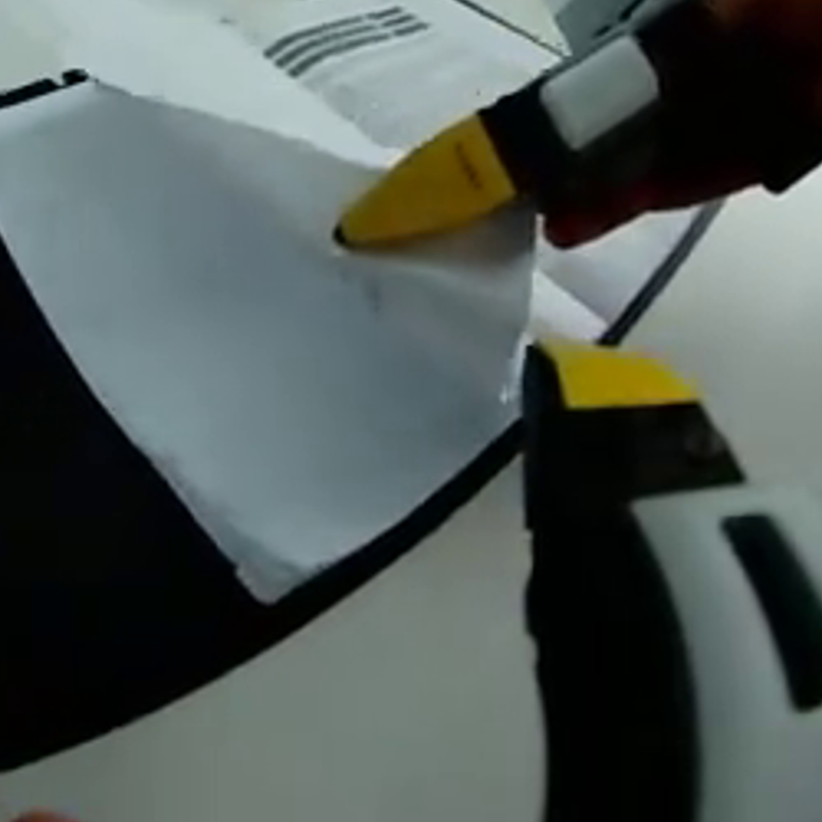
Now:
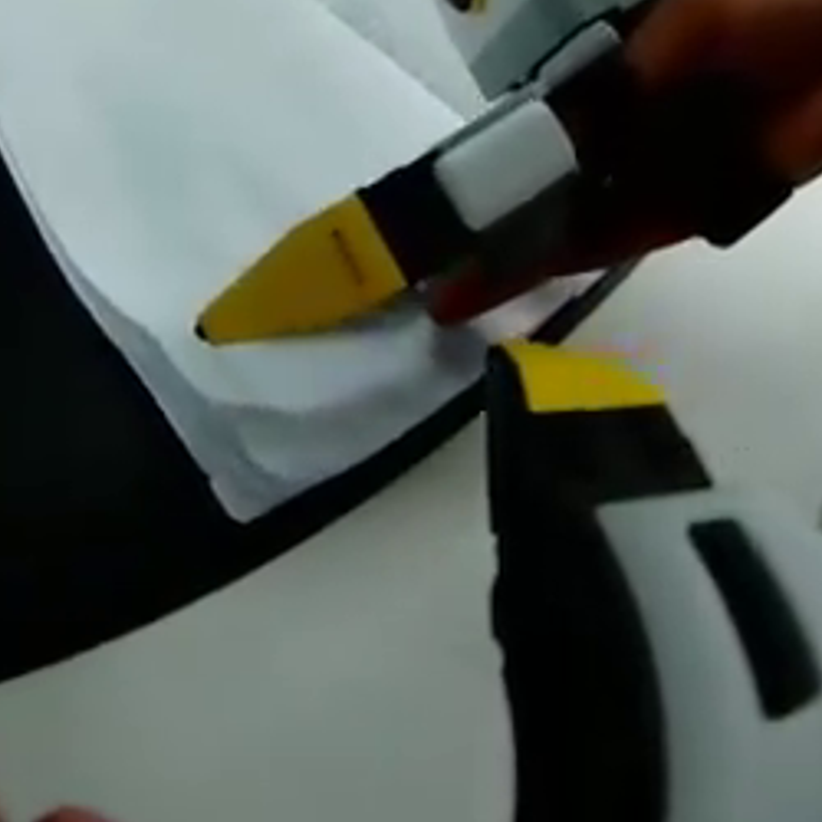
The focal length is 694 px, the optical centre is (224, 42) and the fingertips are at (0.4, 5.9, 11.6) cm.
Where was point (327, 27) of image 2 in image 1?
[324, 120]
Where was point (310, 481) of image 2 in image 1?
[332, 561]
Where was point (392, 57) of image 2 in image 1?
[388, 145]
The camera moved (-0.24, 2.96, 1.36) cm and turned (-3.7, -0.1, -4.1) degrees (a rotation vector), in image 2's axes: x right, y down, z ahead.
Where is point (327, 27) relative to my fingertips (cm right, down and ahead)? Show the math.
Match in image 1: (324, 120)
Lens distortion: small
With the camera's turn undone = (324, 120) rotated by (3.7, 0.1, 4.1) degrees = (320, 82)
Disparity in y = 82 - 27 = 55 px
Pixels from centre = 82 - 42 = 40 px
Depth = (focal length * move down - pixels from centre * move ahead) / disparity = (694 * 2.96 - 40 * 1.36) / 55 = (2054.24 - 54.4) / 55 = 1999.84 / 55 = 36.4 cm
Right of the camera = (x - centre x) * depth / focal length = (327 - 224) * 36.4 / 694 = 5.4 cm
Down from the camera = (y - centre y) * depth / focal length = (27 - 42) * 36.4 / 694 = -0.8 cm
From the fingertips = (right, down, depth) - fingertips = (5.4, -0.8, 36.4) - (0.4, 5.9, 11.6) = (5.0, -6.7, 24.8) cm
Between the fingers? no
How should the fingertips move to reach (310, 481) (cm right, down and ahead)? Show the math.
Match in image 1: (332, 561)
Lens distortion: too large to triangulate
Depth: about 17.5 cm
Right of the camera: about 2.6 cm
Down from the camera: about 13.1 cm
From the fingertips = (right, down, depth) - fingertips = (2.6, 13.1, 17.5) - (0.4, 5.9, 11.6) = (2.2, 7.2, 5.9) cm
Between the fingers? no
